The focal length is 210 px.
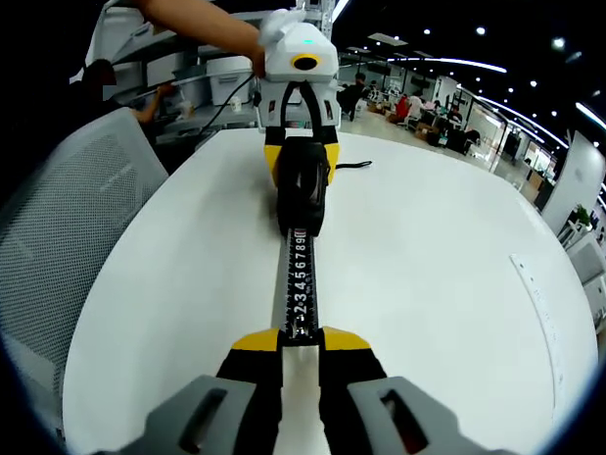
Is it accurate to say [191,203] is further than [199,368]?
Yes

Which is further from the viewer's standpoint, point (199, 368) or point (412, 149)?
point (412, 149)

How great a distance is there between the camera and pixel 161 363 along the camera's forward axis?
10.2 centimetres

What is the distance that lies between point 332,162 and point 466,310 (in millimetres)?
221

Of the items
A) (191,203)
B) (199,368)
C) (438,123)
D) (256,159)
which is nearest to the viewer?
(199,368)

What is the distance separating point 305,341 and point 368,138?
0.525 meters

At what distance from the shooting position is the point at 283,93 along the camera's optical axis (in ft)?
0.644

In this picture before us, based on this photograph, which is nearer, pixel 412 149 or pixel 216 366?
pixel 216 366

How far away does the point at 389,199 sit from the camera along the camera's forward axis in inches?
11.12

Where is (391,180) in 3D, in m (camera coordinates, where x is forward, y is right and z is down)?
(0.327, 0.151, -0.080)

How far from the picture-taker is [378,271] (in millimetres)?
186

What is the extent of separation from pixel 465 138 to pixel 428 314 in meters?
5.140

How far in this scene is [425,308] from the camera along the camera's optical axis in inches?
6.12

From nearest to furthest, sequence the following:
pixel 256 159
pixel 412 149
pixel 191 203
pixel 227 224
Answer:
pixel 227 224 < pixel 191 203 < pixel 256 159 < pixel 412 149

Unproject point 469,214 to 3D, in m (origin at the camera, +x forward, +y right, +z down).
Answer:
(0.284, 0.299, -0.025)

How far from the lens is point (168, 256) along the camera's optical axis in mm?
177

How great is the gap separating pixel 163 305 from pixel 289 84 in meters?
0.255

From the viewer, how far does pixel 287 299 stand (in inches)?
5.31

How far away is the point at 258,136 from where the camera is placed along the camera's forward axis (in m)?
0.448

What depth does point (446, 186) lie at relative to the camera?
0.349 m

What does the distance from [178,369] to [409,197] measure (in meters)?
0.355

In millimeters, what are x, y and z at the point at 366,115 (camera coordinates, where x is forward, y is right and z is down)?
(4415, 1565, -2776)

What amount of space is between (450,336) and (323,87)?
290 millimetres
